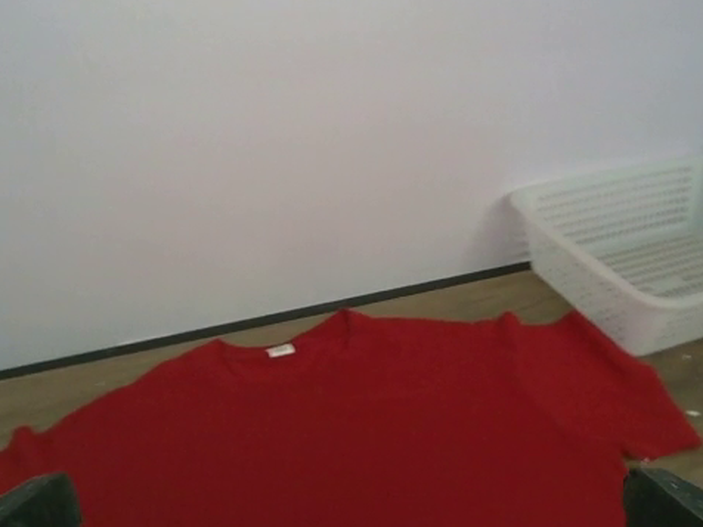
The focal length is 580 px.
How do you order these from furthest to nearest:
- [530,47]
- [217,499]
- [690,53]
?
1. [690,53]
2. [530,47]
3. [217,499]

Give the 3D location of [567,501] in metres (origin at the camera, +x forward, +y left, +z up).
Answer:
(0.472, -0.181, -0.199)

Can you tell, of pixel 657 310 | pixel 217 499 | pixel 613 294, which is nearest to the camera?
pixel 217 499

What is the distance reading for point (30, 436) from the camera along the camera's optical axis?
1.747ft

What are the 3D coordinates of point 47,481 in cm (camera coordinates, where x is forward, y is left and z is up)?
(8.5, 4.6, -3.3)

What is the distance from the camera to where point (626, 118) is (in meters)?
0.752

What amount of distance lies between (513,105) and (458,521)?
469 millimetres

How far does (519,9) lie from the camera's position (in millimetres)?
631

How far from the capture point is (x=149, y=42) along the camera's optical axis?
536mm

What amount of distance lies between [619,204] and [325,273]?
0.411 m

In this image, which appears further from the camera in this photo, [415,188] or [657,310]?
[415,188]

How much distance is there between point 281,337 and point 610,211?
0.475 metres

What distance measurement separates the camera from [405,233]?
734 millimetres

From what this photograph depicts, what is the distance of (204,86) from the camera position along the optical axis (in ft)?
1.870

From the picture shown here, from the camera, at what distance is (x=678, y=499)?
3.03 inches

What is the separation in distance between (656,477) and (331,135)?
1.909 feet

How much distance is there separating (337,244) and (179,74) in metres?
0.263

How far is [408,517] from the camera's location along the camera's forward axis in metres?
0.463

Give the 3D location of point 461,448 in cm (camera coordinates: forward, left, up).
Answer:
(52.0, -10.0, -16.9)

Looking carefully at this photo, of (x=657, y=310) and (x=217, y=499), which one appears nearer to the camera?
(x=217, y=499)

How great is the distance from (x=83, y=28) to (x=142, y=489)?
0.407 m

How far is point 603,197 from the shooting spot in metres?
0.776
